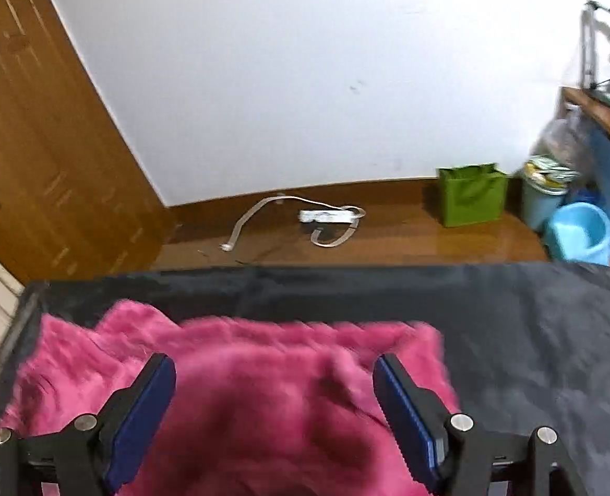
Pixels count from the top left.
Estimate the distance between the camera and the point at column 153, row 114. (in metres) 1.30 m
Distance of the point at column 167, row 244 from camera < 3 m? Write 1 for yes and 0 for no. 1
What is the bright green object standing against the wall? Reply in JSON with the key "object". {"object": "bag"}
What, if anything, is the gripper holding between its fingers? Nothing appears to be gripped
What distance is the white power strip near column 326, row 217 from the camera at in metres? 1.51 m
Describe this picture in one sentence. A gripper's two fingers are over a rumpled pink cloth on a black surface, with a white wall, a wooden floor, a white power strip, a green bag and some bins in the background.
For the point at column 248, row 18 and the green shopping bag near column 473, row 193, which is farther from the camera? the green shopping bag near column 473, row 193
